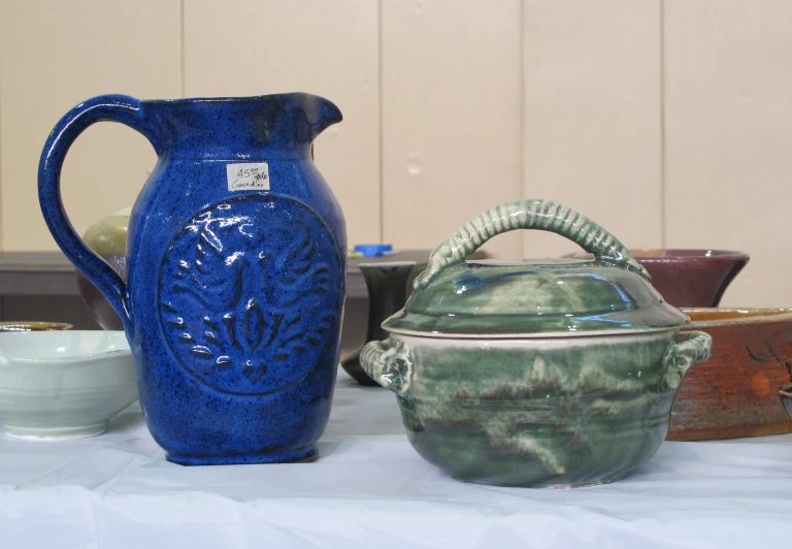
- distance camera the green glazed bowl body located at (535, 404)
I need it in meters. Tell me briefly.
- Somewhere near 0.836 m.
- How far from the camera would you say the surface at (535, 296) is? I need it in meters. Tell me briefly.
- Roughly 0.837 m.
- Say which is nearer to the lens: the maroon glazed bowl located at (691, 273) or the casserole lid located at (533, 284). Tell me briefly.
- The casserole lid is closer.
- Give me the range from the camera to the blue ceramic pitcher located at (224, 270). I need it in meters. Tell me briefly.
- It's roughly 0.907 m from the lens.
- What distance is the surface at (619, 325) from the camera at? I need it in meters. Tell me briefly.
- The camera is 0.836 m from the surface at (619, 325).
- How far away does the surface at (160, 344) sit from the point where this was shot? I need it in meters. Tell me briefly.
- The surface at (160, 344) sits about 0.928 m away.
